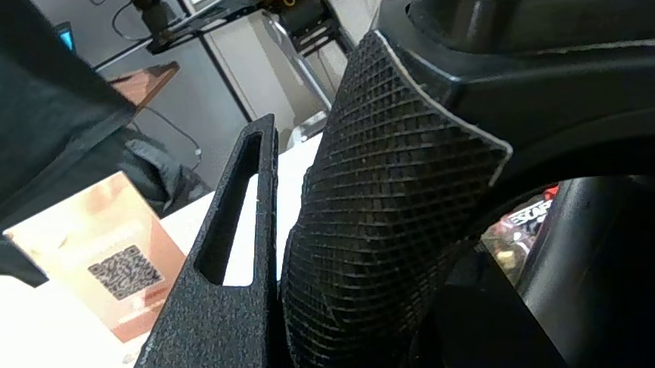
<question>How wide must the gripper open to fit around the QR sign?</question>
<answer>approx. 1.7 inches</answer>
<question>Which has more distance from the camera: the textured handle or the QR sign?</question>
<answer>the QR sign</answer>
